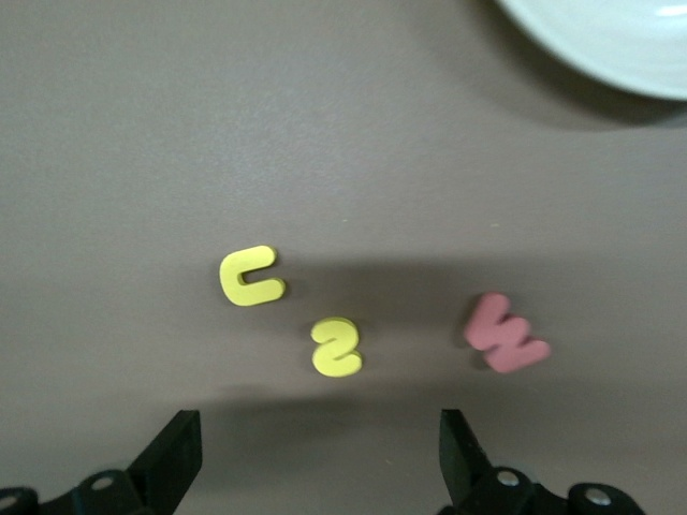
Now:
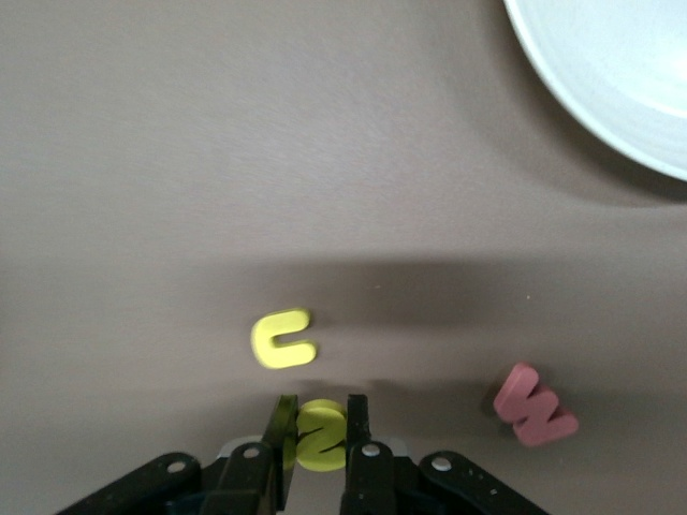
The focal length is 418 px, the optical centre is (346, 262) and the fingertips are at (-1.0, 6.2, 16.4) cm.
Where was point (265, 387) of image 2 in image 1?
[236, 326]
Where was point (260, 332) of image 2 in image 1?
[227, 269]
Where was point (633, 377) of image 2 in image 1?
[599, 299]
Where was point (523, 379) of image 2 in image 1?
[493, 307]
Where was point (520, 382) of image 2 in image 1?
[490, 310]
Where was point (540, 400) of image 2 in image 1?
[511, 327]
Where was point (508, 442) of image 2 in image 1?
[482, 371]
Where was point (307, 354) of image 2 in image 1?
[276, 290]
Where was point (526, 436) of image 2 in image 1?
[499, 363]
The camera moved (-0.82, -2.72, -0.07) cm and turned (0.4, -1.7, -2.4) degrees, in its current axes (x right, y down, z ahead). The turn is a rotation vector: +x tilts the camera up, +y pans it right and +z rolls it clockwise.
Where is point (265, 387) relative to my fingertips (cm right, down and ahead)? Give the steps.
In image 1: (236, 326)
Lens distortion: small
Without the rotation = (236, 326) rotated by (-0.4, 1.7, 2.4) degrees = (246, 324)
Shift in y = 324 − 387 = -63 px
Pixels from centre = 324 − 262 = 62 px
Depth = (focal length × move down − pixels from centre × move ahead) ÷ shift = (418 × (-2.72) − 62 × (-0.07)) ÷ (-63) = (-1136.96 − (-4.34)) ÷ (-63) = -1132.62 ÷ (-63) = 18.0 cm
Right of the camera = (x − centre x) × depth ÷ focal length = (265 − 346) × 18.0 ÷ 418 = -3.5 cm
Down from the camera = (y − centre y) × depth ÷ focal length = (387 − 262) × 18.0 ÷ 418 = 5.4 cm
From the fingertips = (right, down, depth) − fingertips = (-3.5, 5.4, 18.0) − (-1.0, 6.2, 16.4) = (-2.5, -0.8, 1.6) cm
Would closing now pinch that exact spot? no
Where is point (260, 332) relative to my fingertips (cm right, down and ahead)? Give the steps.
In image 1: (227, 269)
Lens distortion: small
Without the rotation = (227, 269) rotated by (-0.4, 1.7, 2.4) degrees = (240, 267)
Shift in y = 267 − 332 = -65 px
Pixels from centre = 267 − 262 = 5 px
Depth = (focal length × move down − pixels from centre × move ahead) ÷ shift = (418 × (-2.72) − 5 × (-0.07)) ÷ (-65) = (-1136.96 − (-0.35)) ÷ (-65) = -1136.61 ÷ (-65) = 17.5 cm
Right of the camera = (x − centre x) × depth ÷ focal length = (260 − 346) × 17.5 ÷ 418 = -3.6 cm
Down from the camera = (y − centre y) × depth ÷ focal length = (332 − 262) × 17.5 ÷ 418 = 2.9 cm
From the fingertips = (right, down, depth) − fingertips = (-3.6, 2.9, 17.5) − (-1.0, 6.2, 16.4) = (-2.6, -3.3, 1.1) cm
Would closing now pinch that exact spot? no
